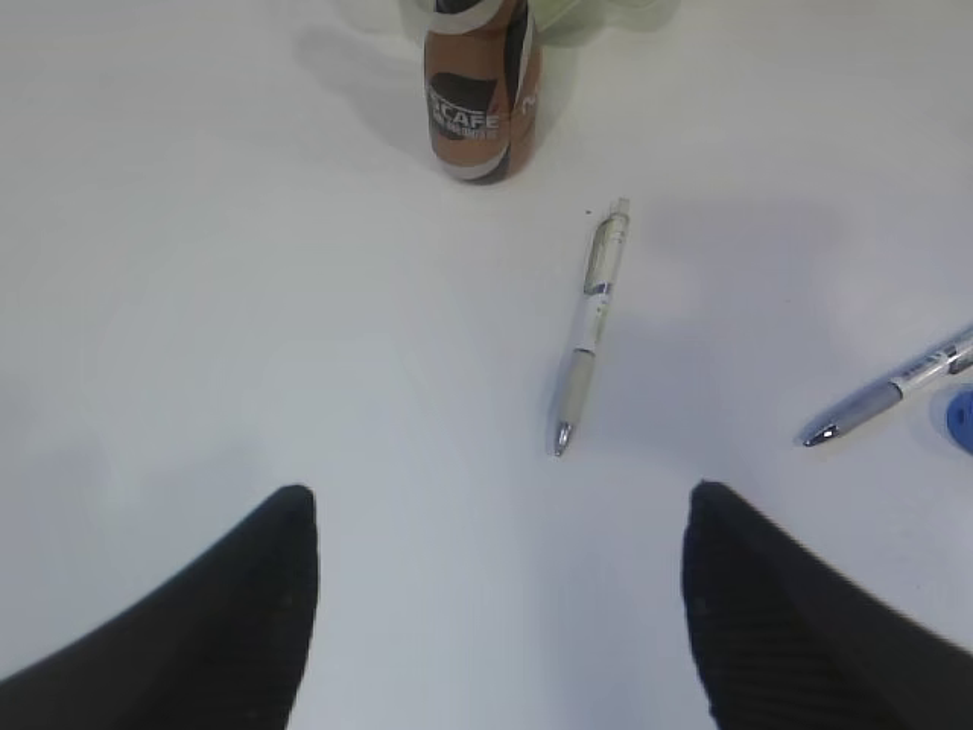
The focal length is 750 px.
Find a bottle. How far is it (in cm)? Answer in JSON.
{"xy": [481, 41], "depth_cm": 32.6}
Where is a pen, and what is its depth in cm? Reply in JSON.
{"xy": [610, 236], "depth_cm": 40.1}
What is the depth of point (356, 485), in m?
0.36
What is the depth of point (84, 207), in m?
0.41
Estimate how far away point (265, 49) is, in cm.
45.2
